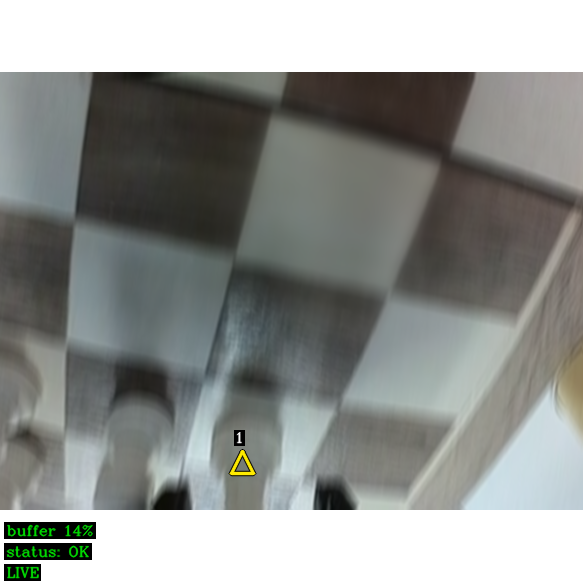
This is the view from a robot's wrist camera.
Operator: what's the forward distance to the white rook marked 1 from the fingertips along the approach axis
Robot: 13 millimetres
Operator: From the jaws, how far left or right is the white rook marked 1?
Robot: 2 millimetres left
